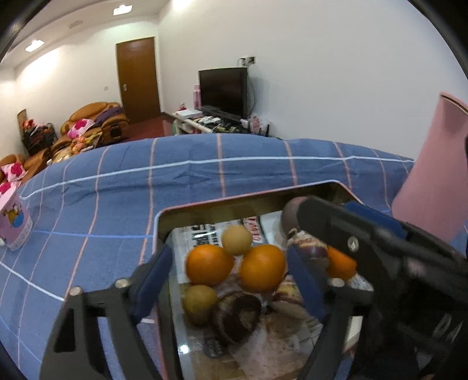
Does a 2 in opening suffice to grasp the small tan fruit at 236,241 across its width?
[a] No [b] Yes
[b] Yes
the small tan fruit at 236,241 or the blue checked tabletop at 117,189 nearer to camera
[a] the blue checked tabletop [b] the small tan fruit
[b] the small tan fruit
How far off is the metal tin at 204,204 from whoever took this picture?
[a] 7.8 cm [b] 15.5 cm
[b] 15.5 cm
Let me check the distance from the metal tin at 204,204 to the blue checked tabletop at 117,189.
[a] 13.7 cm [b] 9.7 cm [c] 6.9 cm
[a] 13.7 cm
